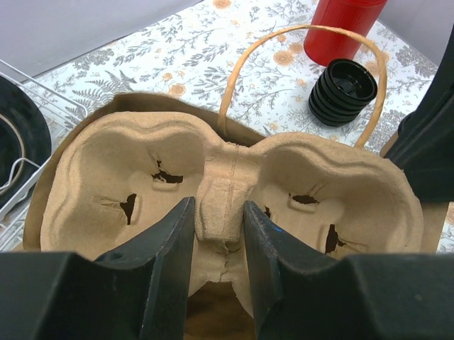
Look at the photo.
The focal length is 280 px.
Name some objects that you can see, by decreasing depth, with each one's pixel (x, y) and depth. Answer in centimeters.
white wire dish rack: [54, 107]; 50.2 cm
black ribbed plastic cup: [345, 88]; 45.0 cm
red plastic cup: [358, 16]; 44.6 cm
black pan: [24, 131]; 37.7 cm

